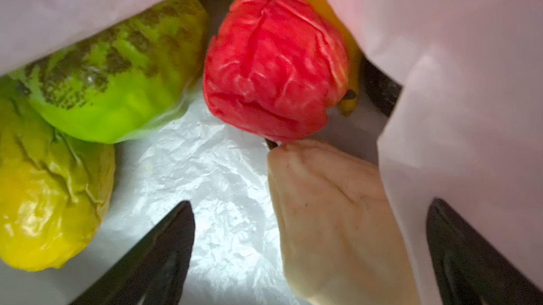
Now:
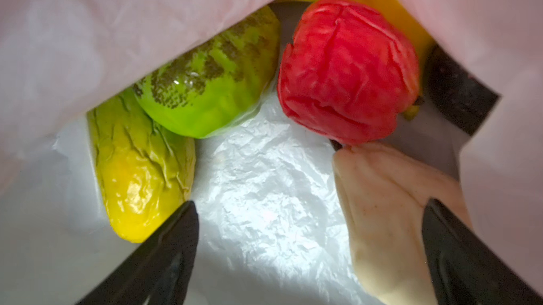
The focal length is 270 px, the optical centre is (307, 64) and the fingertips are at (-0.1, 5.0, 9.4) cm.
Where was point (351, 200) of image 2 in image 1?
[282, 200]
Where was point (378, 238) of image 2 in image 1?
[307, 238]
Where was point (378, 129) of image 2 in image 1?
[308, 124]
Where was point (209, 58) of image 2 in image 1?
[113, 50]
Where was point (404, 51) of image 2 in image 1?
[332, 43]
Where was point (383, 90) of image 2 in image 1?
[311, 84]
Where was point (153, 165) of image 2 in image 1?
[53, 177]
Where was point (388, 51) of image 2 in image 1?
[316, 43]
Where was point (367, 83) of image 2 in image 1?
[294, 76]
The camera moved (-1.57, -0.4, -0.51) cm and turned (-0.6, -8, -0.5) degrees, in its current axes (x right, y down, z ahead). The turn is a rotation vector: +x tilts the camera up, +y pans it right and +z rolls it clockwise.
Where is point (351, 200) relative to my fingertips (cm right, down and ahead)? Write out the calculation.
In image 1: (282, 200)
Lens distortion: small
Without the rotation = (282, 200) rotated by (0.6, 8, 0.5) degrees = (319, 196)
Parallax in x = 319 − 351 = -32 px
Pixels from centre = 319 − 307 = 12 px
Depth = (focal length × move right − pixels from centre × move ahead) / parallax = (270 × (-1.57) − 12 × (-0.51)) / (-32) = (-423.9 − (-6.12)) / (-32) = -417.78 / (-32) = 13.1 cm
Right of the camera ≈ 2.1 cm
Down from the camera ≈ 6.2 cm
From the fingertips = (right, down, depth) − fingertips = (2.1, 6.2, 13.1) − (-0.1, 5.0, 9.4) = (2.2, 1.2, 3.7) cm
Between the fingers? no
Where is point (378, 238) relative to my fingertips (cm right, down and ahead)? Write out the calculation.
In image 1: (307, 238)
Lens distortion: small
Without the rotation = (307, 238) rotated by (0.6, 8, 0.5) degrees = (343, 236)
Parallax in x = 343 − 378 = -35 px
Pixels from centre = 343 − 307 = 36 px
Depth = (focal length × move right − pixels from centre × move ahead) / parallax = (270 × (-1.57) − 36 × (-0.51)) / (-35) = (-423.9 − (-18.36)) / (-35) = -405.54 / (-35) = 11.6 cm
Right of the camera ≈ 3.1 cm
Down from the camera ≈ 7.1 cm
From the fingertips = (right, down, depth) − fingertips = (3.1, 7.1, 11.6) − (-0.1, 5.0, 9.4) = (3.2, 2.1, 2.2) cm
Between the fingers? no
